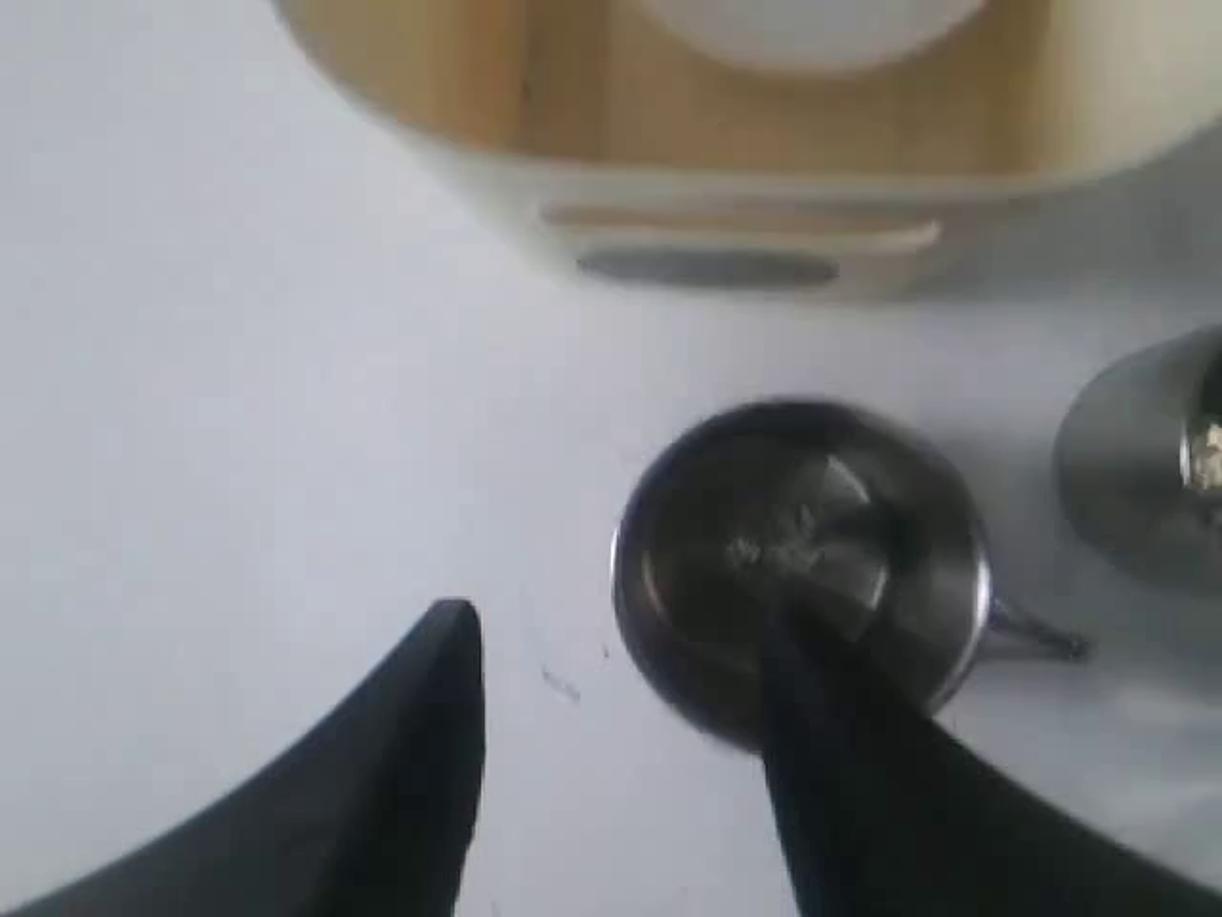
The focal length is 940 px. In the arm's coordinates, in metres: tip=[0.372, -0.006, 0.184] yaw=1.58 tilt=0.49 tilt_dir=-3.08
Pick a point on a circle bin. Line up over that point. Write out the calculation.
Circle bin: pixel (510, 86)
Spot straight below the gripper: (630, 590)
Error right in the picture ~ -0.039 m
Error up in the picture ~ 0.167 m
Picture right, in the arm's axes = (cos(yaw), sin(yaw)) = (cos(1.58), sin(1.58)) = (-0.009, 1.000)
Picture up, in the arm's axes = (-sin(yaw), cos(yaw)) = (-1.000, -0.009)
Move = error right * picture right + error up * picture up = -0.039 * (-0.009, 1.000) + 0.167 * (-1.000, -0.009) = (-0.167, -0.041) m
New position = tip + move = (0.372, -0.006) + (-0.167, -0.041) = (0.205, -0.047) m
Length of the move = sqrt((-0.167)**2 + (-0.041)**2) = 0.172 m
Lined up before the move (within 0.02 m)? 0.172 >= 0.02, so no
